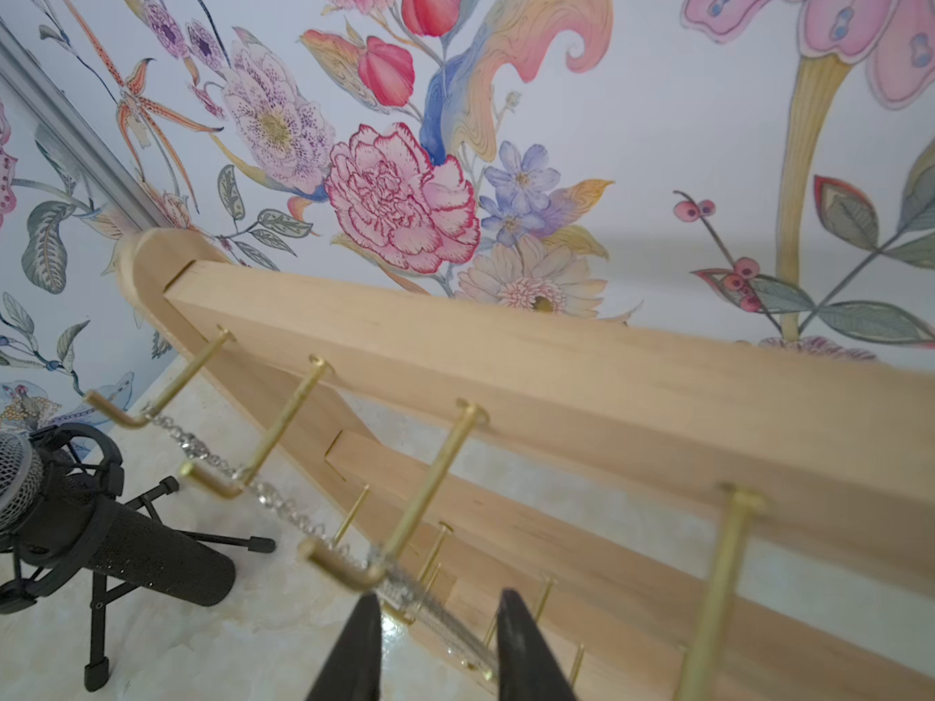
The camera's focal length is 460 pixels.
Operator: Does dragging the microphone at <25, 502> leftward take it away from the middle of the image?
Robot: yes
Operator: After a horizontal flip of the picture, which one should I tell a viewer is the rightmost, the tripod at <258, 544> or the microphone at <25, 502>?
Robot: the microphone
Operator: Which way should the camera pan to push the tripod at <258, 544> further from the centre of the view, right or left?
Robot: right
